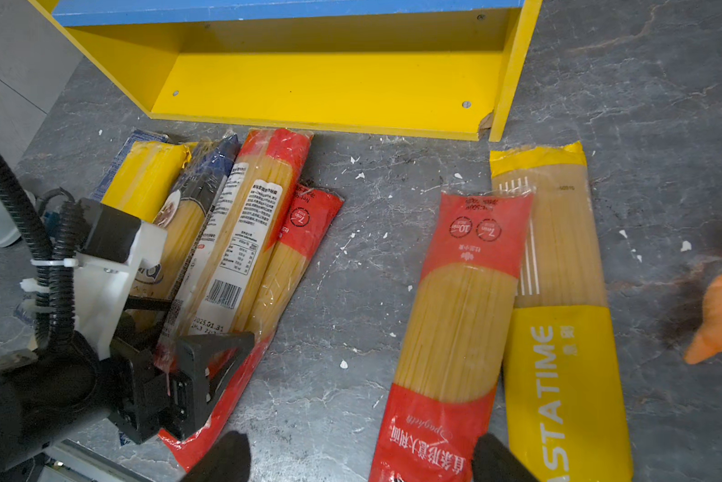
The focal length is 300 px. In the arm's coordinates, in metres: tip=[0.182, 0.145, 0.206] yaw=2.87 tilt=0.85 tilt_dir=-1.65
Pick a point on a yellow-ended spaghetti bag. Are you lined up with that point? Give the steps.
Yellow-ended spaghetti bag: pixel (562, 382)
Going straight down, the gripper lands at: (400, 412)
Error right in the image ≈ 0.124 m
Error up in the image ≈ 0.020 m
Image right, in the arm's axes = (cos(yaw), sin(yaw)) = (cos(2.87), sin(2.87)) = (-0.963, 0.268)
Image up, in the arm's axes = (-sin(yaw), cos(yaw)) = (-0.268, -0.963)
Move = error right * image right + error up * image up = 0.124 * (-0.963, 0.268) + 0.020 * (-0.268, -0.963) = (-0.125, 0.014) m
Target = tip + move = (0.182, 0.145) + (-0.125, 0.014) = (0.057, 0.159) m
Distance to move = sqrt((-0.125)^2 + 0.014^2) = 0.126 m
Lined up (within 0.02 m)? 0.126 >= 0.02, so no
